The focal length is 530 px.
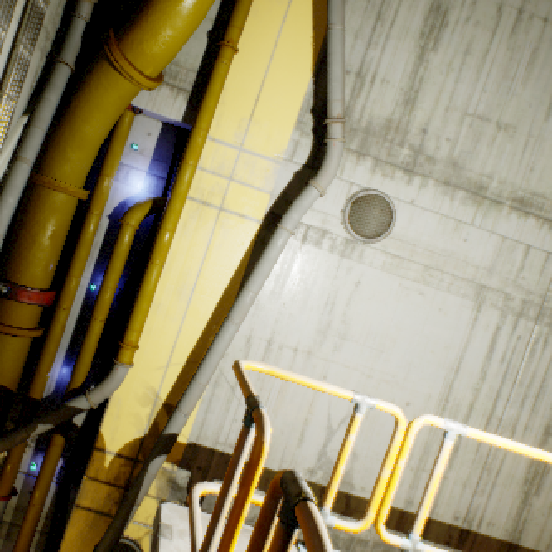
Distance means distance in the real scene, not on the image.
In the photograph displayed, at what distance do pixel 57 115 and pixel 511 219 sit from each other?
7.08 meters

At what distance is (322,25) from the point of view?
794 cm

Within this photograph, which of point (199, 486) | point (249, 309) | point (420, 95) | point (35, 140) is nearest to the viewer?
point (199, 486)

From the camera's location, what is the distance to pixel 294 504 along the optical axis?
1.93 m

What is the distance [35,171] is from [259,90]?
3497 mm

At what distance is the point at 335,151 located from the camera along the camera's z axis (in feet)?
24.7

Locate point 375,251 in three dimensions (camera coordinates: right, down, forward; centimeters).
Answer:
(147, -40, 843)

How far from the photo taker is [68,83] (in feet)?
24.2

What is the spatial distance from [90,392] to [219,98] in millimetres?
4608

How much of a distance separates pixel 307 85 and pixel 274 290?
3132 millimetres

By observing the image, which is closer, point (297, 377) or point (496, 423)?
point (297, 377)

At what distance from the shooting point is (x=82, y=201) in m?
7.91

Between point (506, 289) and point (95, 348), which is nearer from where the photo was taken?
point (95, 348)

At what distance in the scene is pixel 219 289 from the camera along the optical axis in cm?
801

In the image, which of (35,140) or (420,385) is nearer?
(35,140)

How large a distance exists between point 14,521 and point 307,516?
827cm

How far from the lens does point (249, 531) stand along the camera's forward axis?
170 inches

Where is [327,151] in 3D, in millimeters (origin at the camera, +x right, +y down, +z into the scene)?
(684, -1763, 7572)

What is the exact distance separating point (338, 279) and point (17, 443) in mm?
5317

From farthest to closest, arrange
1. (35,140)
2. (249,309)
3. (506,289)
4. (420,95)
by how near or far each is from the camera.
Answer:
(506,289) → (420,95) → (249,309) → (35,140)

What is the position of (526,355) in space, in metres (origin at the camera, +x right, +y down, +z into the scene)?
(3.88, 1.24, 9.07)

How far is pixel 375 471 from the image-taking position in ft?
28.8

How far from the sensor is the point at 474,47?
27.7 feet
